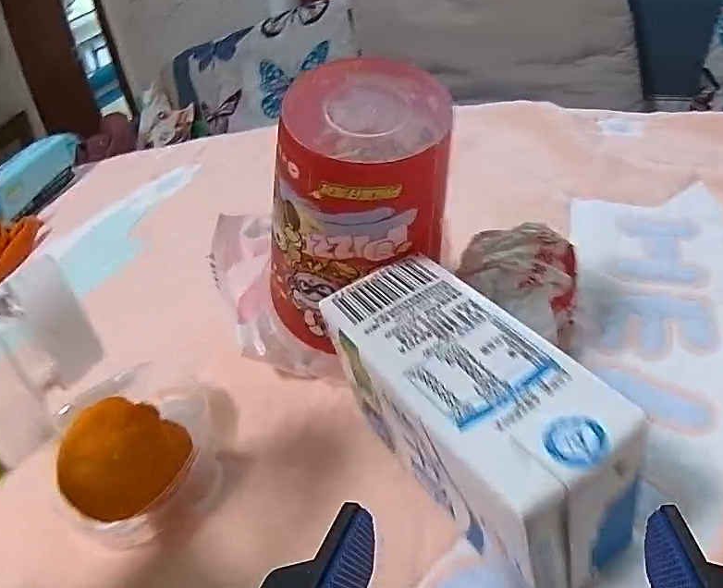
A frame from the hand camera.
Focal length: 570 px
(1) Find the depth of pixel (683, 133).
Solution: 35.8cm.
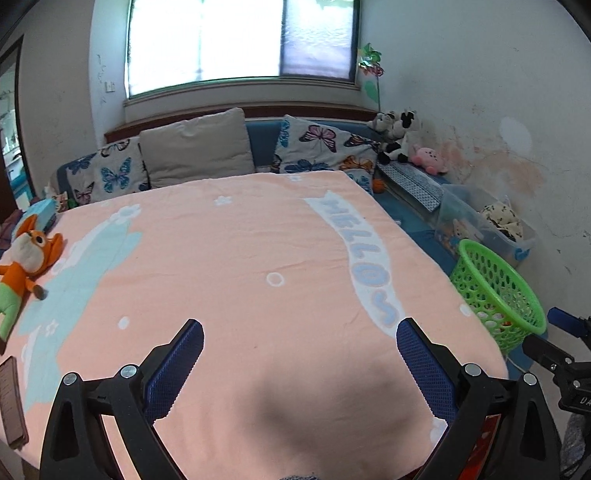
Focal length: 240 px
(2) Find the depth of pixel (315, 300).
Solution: 30.8cm.
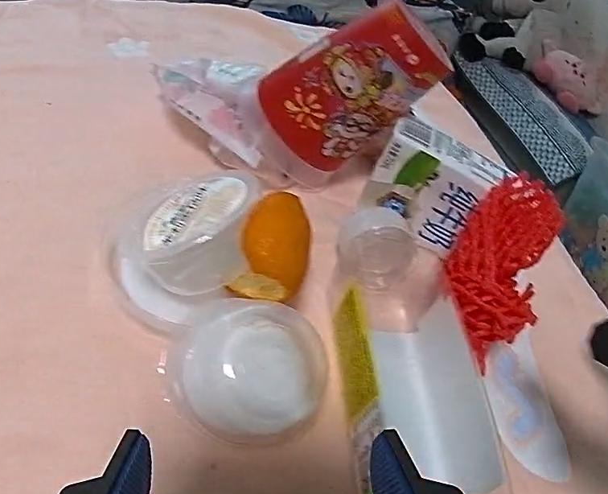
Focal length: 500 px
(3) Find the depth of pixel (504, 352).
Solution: 27.6cm.
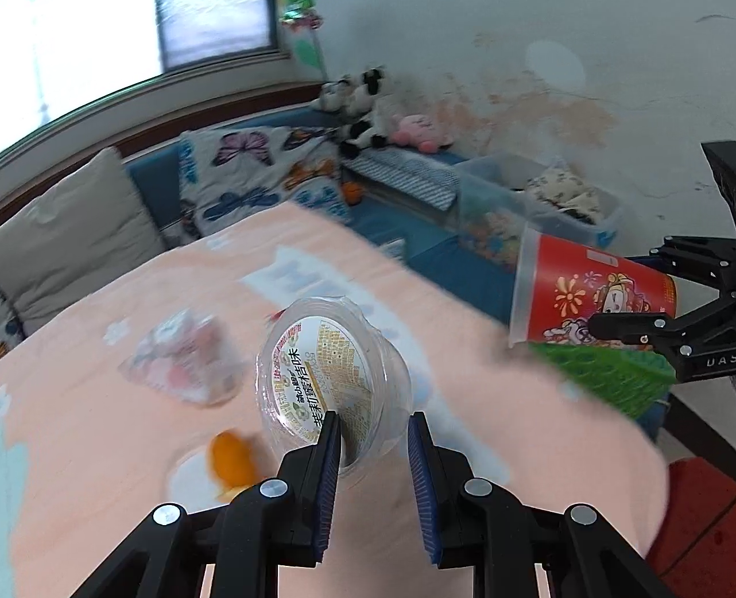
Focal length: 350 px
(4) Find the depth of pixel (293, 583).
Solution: 17.3cm.
